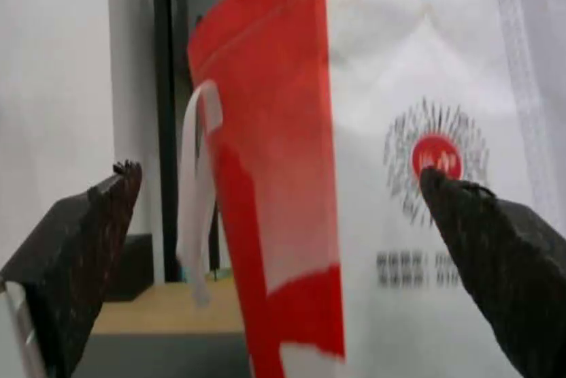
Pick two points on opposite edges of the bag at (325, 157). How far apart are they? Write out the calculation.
Actual size ~ 19.8 cm
Edges: (183, 149), (556, 172)
Size in the image = sqrt((556 - 183)**2 + (172 - 149)**2) = 374 px
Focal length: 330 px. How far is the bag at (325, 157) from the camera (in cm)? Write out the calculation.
Depth = focal length * actual size / size in the image = 330 * 19.8 / 374 = 17.5 cm
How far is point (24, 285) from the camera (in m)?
0.07
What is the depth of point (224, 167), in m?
0.22
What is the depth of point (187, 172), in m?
0.23
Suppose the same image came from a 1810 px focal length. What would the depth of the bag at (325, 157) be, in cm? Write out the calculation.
Depth = focal length * actual size / size in the image = 1810 * 19.8 / 374 = 95.8 cm
